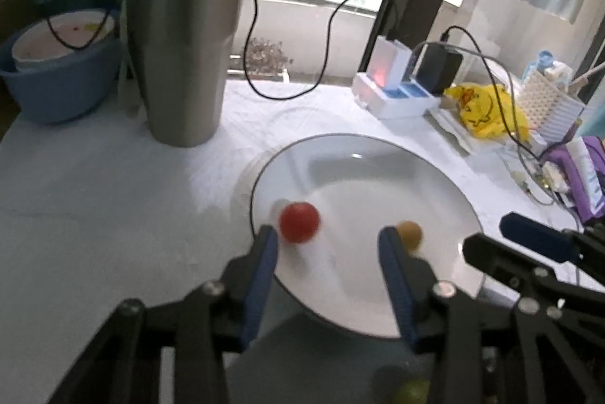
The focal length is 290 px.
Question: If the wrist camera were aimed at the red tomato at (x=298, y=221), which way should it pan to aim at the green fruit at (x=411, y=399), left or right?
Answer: Right

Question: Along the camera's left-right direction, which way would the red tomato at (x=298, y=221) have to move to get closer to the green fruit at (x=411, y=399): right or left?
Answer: Right

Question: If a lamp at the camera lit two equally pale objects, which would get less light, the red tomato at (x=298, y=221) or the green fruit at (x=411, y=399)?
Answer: The red tomato

